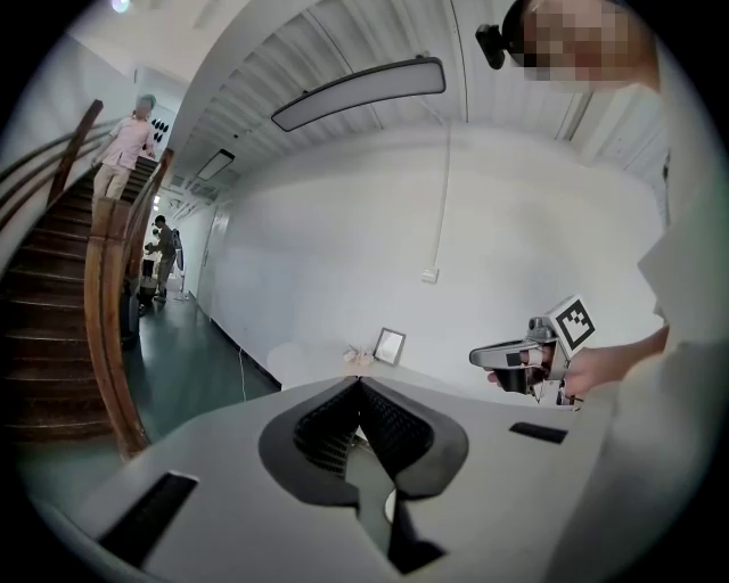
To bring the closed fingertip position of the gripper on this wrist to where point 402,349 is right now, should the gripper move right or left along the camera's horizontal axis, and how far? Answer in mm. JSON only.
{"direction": "right", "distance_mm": 235}

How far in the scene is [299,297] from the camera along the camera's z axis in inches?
56.88

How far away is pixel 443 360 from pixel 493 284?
1.737 ft

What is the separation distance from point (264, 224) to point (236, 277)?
2.737 feet

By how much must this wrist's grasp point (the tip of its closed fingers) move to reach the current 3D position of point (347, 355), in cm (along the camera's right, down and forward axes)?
(-9.6, 30.6, 81.9)

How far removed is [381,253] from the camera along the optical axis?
115.5 centimetres

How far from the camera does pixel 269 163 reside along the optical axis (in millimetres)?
2052

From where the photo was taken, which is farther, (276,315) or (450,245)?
(276,315)

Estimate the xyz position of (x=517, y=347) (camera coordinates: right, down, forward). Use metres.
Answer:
(0.223, 0.081, 0.194)

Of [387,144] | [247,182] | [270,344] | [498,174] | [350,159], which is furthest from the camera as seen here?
[247,182]

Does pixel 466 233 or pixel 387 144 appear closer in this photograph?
pixel 466 233

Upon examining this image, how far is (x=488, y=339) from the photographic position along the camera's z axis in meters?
0.830

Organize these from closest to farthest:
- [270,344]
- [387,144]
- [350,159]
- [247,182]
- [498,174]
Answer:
[498,174], [387,144], [350,159], [270,344], [247,182]

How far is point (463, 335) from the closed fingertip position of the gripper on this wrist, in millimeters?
984

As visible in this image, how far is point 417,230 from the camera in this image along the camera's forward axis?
1061mm

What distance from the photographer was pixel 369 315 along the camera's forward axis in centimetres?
114.8

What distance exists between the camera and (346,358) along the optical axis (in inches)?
36.43

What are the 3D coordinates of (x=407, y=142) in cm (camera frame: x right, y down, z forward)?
(36.0, -123.5, 113.9)

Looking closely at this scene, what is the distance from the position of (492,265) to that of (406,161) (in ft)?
3.290

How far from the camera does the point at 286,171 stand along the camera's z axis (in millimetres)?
1791

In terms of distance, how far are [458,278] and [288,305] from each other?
137.5 centimetres

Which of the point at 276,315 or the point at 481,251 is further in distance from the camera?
the point at 276,315

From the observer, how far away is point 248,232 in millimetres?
1988

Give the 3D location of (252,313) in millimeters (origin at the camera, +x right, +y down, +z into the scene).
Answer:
(-1271, 250, 1760)

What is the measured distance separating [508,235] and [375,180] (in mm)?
1032

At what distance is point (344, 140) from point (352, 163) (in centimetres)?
41.9

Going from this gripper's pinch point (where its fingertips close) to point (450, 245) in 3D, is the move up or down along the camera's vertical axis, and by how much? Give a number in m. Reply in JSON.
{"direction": "up", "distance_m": 0.337}
